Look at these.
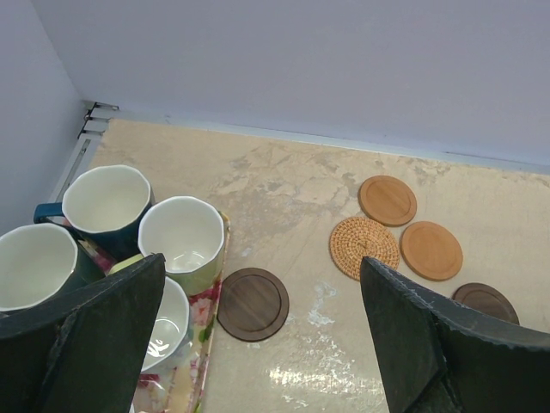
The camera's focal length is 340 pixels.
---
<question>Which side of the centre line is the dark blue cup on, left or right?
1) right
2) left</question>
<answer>2) left</answer>
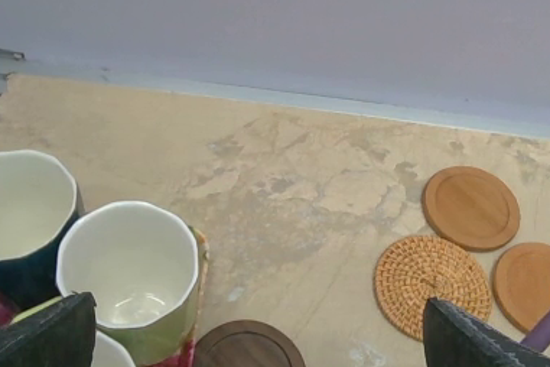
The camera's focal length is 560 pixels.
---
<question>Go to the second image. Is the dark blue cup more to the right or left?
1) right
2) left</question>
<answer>2) left</answer>
